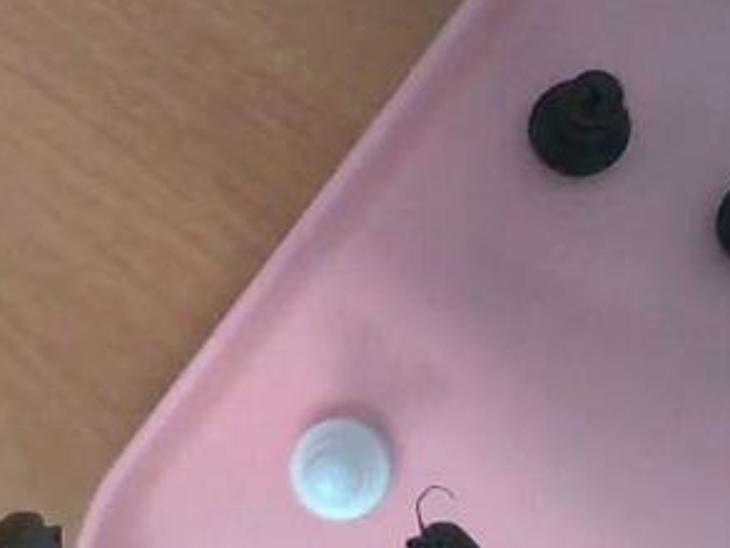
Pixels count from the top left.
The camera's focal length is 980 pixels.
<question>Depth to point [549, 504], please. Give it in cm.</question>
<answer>15.9 centimeters or so.</answer>
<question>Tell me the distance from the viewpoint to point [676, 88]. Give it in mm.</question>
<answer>Roughly 164 millimeters from the viewpoint.</answer>
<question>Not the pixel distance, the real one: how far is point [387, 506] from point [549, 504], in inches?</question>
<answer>1.0 inches or so.</answer>
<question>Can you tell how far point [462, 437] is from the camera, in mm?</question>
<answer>Depth: 161 millimeters.</answer>
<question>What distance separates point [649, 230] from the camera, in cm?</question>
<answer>About 16.3 centimeters.</answer>
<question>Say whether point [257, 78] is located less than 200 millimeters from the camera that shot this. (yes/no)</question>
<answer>Yes.</answer>
